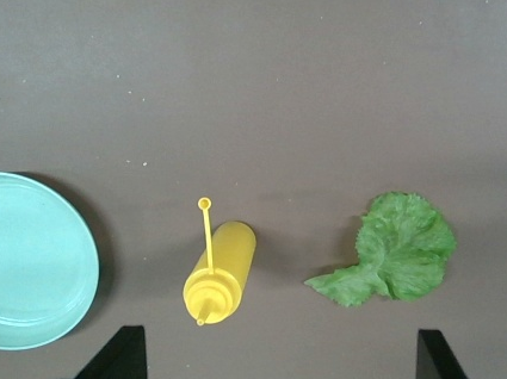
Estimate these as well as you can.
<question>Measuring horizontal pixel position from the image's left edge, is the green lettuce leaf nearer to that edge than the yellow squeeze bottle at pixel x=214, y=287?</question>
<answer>no</answer>
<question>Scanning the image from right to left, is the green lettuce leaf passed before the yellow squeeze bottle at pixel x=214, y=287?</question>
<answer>yes</answer>
